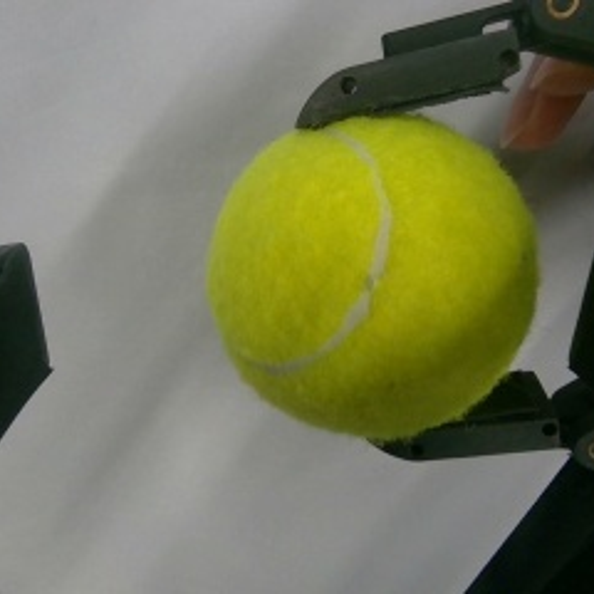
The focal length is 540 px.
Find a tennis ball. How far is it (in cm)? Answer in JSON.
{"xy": [374, 278], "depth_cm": 9.0}
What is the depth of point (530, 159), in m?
0.185
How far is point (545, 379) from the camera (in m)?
0.204
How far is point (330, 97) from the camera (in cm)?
10.9
